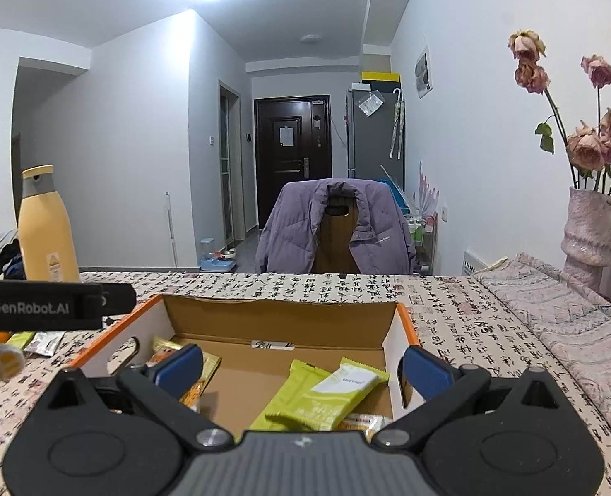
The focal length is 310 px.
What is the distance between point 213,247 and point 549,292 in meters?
3.083

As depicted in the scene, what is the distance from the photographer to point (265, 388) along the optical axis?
31.6cm

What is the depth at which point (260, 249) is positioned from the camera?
1.282 metres

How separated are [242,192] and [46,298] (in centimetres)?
425.1

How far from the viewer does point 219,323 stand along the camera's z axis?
0.398 metres

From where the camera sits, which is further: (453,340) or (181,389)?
(453,340)

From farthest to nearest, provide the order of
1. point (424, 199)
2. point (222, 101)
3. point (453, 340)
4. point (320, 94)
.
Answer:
point (320, 94)
point (222, 101)
point (424, 199)
point (453, 340)

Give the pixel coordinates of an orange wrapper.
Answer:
[361,422]

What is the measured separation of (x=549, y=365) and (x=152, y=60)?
3.404m

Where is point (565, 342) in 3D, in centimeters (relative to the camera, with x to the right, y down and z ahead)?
(38.7, 12.8, 31.8)

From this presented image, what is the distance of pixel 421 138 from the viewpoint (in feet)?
7.275

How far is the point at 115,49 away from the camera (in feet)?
7.561

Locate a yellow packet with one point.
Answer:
(208, 368)

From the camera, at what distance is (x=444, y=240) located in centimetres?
177.7

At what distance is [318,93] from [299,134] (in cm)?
72.7

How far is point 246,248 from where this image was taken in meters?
3.762

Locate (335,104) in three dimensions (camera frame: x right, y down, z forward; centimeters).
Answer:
(46.2, -221.0, 435.4)

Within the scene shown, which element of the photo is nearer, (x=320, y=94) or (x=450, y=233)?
(x=450, y=233)

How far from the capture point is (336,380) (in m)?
0.279
